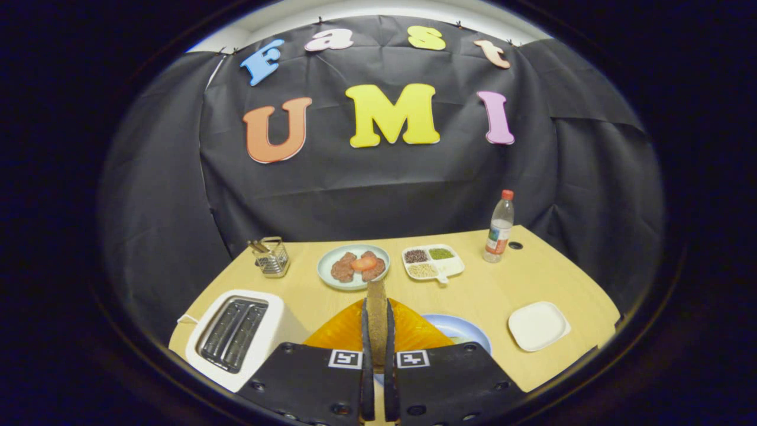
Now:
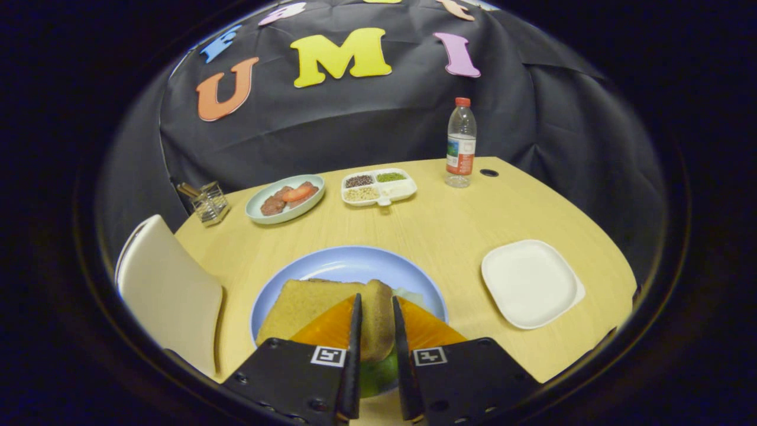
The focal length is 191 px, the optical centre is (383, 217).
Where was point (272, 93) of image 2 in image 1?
[328, 148]
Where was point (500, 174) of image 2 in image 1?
[524, 246]
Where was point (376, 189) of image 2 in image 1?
[433, 266]
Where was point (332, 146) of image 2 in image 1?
[383, 212]
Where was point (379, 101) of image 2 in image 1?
[427, 172]
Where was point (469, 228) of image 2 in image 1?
[501, 297]
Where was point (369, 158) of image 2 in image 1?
[415, 226]
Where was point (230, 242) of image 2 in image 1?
[302, 300]
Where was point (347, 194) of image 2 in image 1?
[410, 269]
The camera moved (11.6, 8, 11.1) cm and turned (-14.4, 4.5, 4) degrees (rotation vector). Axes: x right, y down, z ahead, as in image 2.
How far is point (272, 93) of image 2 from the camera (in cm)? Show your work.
In image 1: (328, 148)
Lens distortion: too large to triangulate
Depth ≈ 44.9 cm
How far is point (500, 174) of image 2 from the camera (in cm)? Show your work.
In image 1: (524, 246)
Lens distortion: too large to triangulate
Depth ≈ 46.9 cm
